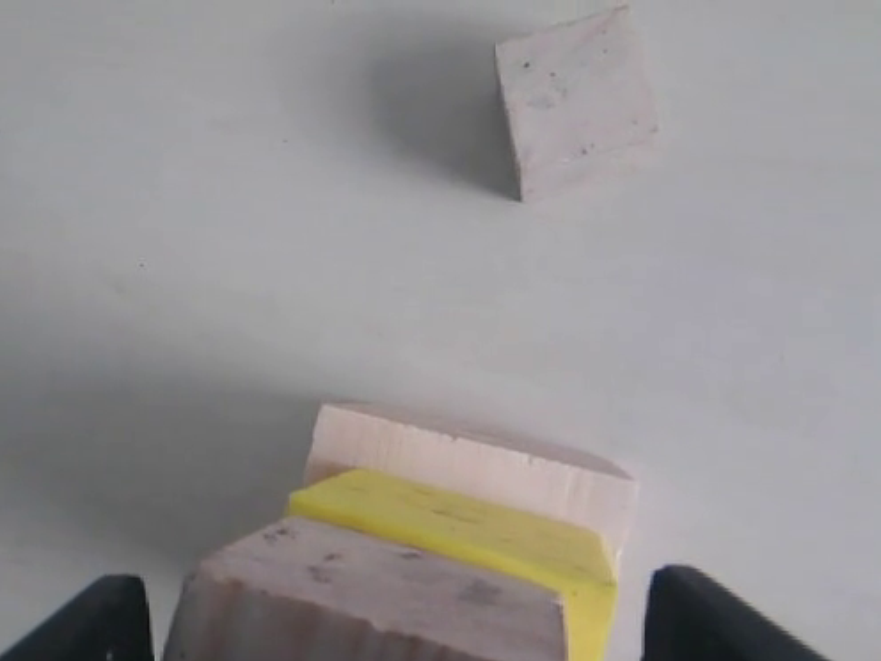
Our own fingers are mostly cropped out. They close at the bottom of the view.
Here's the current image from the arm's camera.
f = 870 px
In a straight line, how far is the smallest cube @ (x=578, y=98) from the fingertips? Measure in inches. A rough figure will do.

7 inches.

